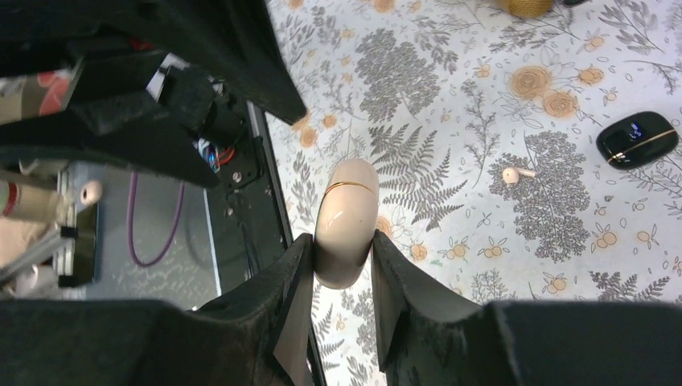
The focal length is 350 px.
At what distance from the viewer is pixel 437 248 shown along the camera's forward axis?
1.247 feet

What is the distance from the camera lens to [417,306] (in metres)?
0.070

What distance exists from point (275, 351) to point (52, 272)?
911 millimetres

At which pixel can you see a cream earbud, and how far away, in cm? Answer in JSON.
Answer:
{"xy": [515, 173], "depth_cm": 34.9}

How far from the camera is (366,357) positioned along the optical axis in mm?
388

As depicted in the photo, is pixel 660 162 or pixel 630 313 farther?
pixel 660 162

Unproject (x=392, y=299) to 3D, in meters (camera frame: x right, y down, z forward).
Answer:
(0.011, 0.023, 0.078)

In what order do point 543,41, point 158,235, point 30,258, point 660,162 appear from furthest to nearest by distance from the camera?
point 30,258, point 158,235, point 543,41, point 660,162

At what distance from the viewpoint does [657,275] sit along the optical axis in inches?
11.43

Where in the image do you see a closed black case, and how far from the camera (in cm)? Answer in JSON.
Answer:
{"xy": [637, 138], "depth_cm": 30.0}

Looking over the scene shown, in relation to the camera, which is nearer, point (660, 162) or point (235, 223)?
point (660, 162)

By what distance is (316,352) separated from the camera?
0.416m

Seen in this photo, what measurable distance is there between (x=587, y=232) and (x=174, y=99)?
482 millimetres

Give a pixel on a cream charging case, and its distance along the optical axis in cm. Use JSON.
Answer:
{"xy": [346, 214], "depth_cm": 12.7}

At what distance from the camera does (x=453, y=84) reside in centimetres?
41.5

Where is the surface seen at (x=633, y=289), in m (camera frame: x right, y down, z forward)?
(0.248, 0.080, 0.295)

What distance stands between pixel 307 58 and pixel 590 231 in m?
0.435

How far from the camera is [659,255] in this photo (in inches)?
11.51

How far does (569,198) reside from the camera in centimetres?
33.2

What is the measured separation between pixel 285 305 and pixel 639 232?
0.353 meters
